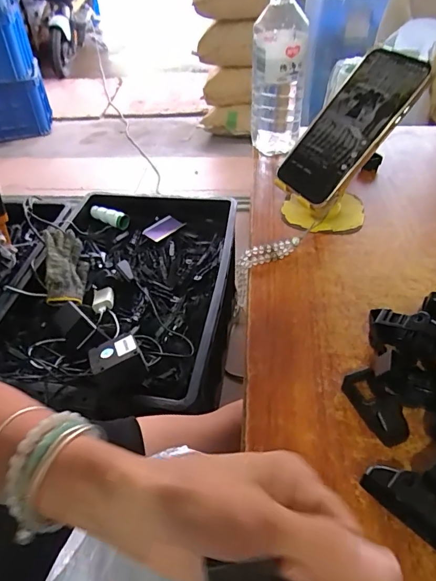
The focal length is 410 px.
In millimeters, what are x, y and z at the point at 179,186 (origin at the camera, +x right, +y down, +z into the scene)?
(-175, -475, 1829)

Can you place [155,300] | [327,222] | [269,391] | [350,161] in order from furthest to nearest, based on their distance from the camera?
[155,300] > [327,222] > [350,161] > [269,391]

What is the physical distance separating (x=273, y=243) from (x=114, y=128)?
2185mm

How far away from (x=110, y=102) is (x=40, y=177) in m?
1.072

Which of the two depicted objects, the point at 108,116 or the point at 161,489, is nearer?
the point at 161,489

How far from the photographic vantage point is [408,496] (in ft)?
0.807

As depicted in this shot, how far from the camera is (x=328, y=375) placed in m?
0.329

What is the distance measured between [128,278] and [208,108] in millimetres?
1634

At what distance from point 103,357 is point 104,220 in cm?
51.2

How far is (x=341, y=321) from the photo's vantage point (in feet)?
1.197

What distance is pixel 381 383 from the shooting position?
0.303 metres

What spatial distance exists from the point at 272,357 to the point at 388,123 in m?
0.253

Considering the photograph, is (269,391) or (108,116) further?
(108,116)

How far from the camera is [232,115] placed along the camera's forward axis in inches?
80.10

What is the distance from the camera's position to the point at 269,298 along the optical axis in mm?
385

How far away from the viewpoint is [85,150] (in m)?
2.004

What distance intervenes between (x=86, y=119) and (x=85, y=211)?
1.633 meters

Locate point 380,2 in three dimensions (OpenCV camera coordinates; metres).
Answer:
(0.659, -1.170, 1.618)

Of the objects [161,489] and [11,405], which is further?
[11,405]

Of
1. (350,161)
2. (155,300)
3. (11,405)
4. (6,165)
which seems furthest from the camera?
(6,165)

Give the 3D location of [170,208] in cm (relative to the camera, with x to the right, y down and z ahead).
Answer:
(-12.6, -21.9, 107.0)

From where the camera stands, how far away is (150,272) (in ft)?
3.108

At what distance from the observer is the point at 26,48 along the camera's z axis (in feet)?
6.513
